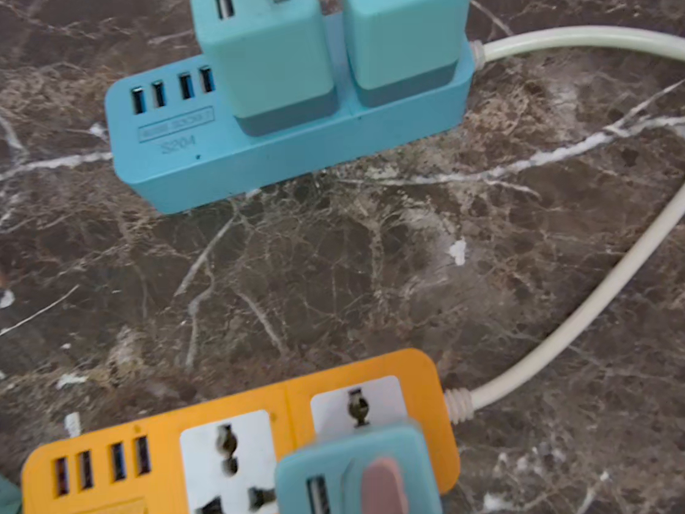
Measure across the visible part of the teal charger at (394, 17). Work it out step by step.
Physical size ≈ 4.2 cm
Edges: (344, 22), (468, 11)
Size in the image = sqrt((468 - 344)^2 + (22 - 11)^2) = 124 px
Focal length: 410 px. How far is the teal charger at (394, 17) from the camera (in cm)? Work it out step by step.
Depth = focal length * physical size / size in the image = 410 * 4.2 / 124 = 13.9 cm
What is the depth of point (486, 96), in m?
0.204
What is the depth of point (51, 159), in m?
0.212
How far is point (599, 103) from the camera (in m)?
0.200
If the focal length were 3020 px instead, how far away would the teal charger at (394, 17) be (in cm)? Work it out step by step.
Depth = focal length * physical size / size in the image = 3020 * 4.2 / 124 = 102.3 cm
